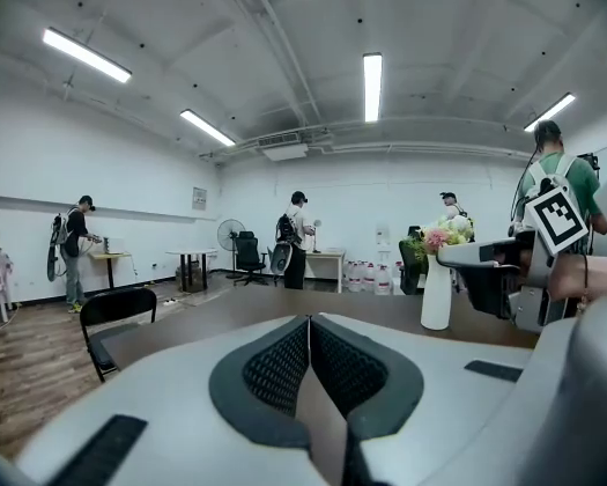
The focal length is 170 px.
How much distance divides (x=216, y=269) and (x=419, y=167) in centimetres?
525.4

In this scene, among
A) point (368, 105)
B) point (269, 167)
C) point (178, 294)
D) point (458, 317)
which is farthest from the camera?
point (269, 167)

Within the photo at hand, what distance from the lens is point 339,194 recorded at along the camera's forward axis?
135.91 inches

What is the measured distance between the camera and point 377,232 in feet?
10.55

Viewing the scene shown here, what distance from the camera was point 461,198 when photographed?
2.69 metres

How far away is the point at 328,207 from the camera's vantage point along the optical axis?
11.536 feet

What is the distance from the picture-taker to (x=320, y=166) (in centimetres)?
356.5

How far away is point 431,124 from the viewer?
2683mm

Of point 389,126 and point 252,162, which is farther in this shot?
point 252,162

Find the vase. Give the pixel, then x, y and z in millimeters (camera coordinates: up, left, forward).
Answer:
(436,281), at (-123, -398, 448)

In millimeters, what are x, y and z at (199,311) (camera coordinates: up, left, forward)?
(-274, 404, 608)

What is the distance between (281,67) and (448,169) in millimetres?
3556

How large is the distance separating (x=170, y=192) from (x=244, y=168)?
6.175ft

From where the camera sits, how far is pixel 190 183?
3.40 metres

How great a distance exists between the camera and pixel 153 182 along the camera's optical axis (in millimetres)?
2576

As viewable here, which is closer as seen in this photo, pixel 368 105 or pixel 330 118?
pixel 368 105

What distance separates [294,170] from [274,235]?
1.53m

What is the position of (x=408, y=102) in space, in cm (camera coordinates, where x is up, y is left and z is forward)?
(259.9, -198.2, 237.6)
